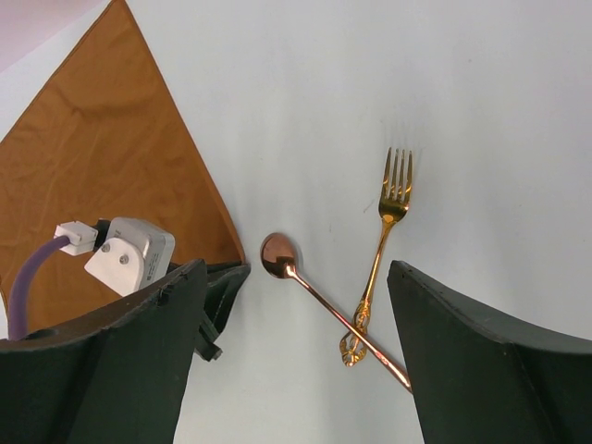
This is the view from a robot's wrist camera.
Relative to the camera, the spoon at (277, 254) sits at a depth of three hundred seventy-five millimetres.
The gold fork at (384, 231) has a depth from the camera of three hundred thirty-one millimetres.
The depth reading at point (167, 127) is four hundred sixty-seven millimetres.
